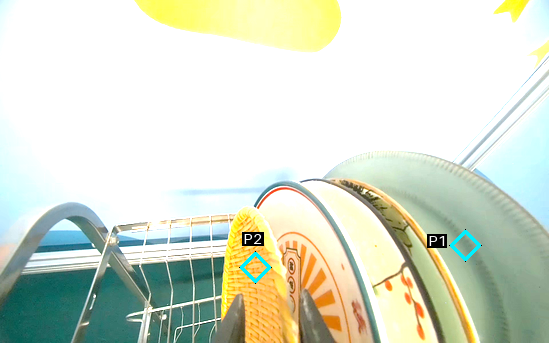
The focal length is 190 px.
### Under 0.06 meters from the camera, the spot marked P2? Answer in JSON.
{"estimate": false}

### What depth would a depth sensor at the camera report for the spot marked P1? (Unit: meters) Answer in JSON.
{"estimate_m": 0.107}

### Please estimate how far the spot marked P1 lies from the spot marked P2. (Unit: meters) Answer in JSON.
{"estimate_m": 0.122}

